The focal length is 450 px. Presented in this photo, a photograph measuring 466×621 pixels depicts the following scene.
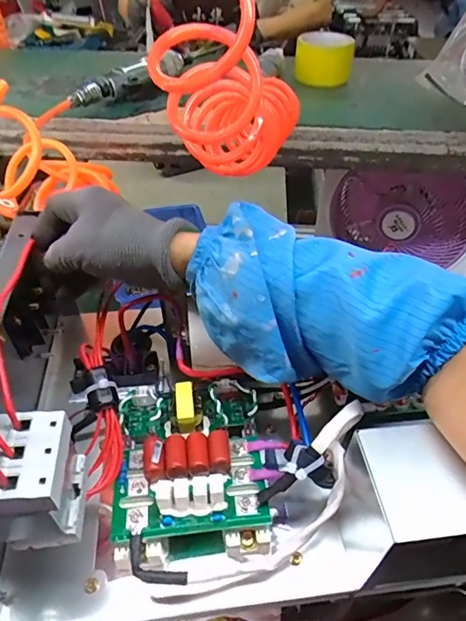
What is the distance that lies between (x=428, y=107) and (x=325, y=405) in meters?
0.46

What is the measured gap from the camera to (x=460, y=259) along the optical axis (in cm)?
85.7

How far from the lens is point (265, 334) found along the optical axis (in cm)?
30.5

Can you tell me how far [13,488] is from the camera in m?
0.24

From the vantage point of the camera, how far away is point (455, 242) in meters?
0.84

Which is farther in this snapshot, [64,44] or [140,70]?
[64,44]

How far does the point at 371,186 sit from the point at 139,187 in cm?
64.3

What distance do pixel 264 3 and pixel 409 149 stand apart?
1092mm

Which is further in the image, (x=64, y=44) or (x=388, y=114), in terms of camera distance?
(x=64, y=44)

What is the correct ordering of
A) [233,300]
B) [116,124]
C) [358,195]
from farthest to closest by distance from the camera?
[358,195] > [116,124] > [233,300]

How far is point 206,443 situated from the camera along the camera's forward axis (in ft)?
1.12

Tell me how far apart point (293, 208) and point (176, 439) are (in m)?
1.61

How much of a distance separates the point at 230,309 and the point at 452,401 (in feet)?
0.49

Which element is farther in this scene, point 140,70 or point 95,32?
point 95,32

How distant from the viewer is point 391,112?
699mm

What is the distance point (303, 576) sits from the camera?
0.53 m

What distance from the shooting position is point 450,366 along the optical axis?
283 millimetres

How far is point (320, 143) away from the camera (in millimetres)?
621

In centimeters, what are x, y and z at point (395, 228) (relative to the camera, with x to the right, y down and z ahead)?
(31.2, -15.7, 85.8)

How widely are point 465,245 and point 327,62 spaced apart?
414 mm

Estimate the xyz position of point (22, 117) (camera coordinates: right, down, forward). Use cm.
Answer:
(-18.0, -16.5, 38.1)

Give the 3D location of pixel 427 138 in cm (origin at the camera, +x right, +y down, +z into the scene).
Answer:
(26.2, -23.2, 60.1)

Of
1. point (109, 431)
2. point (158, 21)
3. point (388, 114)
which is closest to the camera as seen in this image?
point (109, 431)
